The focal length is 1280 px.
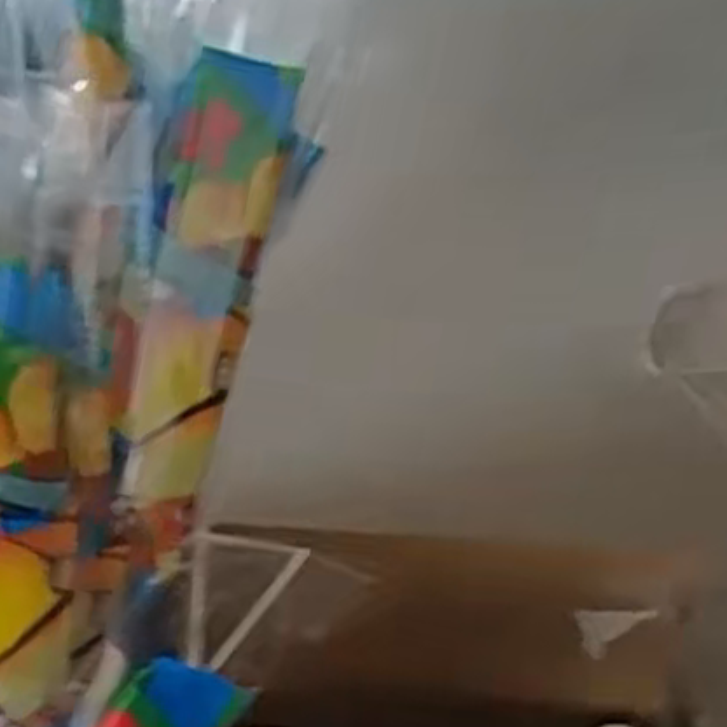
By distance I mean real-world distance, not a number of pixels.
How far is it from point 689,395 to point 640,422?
6.1cm

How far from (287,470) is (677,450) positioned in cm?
53.4

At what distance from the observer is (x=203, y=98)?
0.59 meters

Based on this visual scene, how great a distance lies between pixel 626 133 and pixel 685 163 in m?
0.08

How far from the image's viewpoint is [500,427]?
1444mm

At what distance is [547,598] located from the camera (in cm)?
79.4

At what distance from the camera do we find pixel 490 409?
146.0cm

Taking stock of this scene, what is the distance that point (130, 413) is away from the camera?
22.87 inches

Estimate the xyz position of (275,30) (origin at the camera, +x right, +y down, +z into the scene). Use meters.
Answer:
(-0.050, -0.179, 0.726)

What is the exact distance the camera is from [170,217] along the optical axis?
58.3cm

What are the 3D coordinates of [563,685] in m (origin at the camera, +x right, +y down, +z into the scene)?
(0.128, 0.207, 0.822)

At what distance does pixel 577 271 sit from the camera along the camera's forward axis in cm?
178.6

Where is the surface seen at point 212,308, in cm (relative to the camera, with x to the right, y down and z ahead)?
(-6.9, -2.5, 58.7)

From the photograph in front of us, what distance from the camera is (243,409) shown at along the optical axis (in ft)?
3.04

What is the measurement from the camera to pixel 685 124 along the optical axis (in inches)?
67.31

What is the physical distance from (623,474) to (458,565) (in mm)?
656

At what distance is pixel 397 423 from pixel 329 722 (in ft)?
1.39
